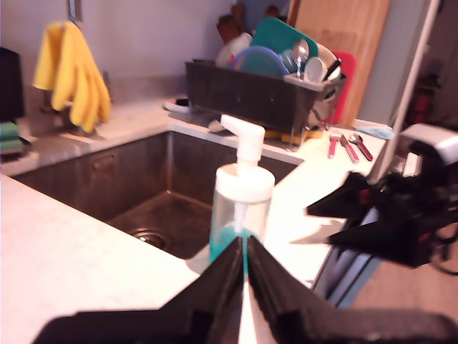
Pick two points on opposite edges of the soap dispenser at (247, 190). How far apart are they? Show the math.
Actual span: about 5.5 cm
Opposite edges: (215, 188), (271, 193)
Span in the image = sqrt((271 - 215)^2 + (193 - 188)^2) = 56 px
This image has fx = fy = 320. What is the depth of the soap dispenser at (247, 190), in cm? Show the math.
Distance from the camera = focal length * actual span / span in the image = 320 * 5.5 / 56 = 31.4 cm
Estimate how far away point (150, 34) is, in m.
0.896
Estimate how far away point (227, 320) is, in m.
0.089
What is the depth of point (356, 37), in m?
1.007
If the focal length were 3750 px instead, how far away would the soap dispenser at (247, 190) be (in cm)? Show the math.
Distance from the camera = focal length * actual span / span in the image = 3750 * 5.5 / 56 = 368.3 cm
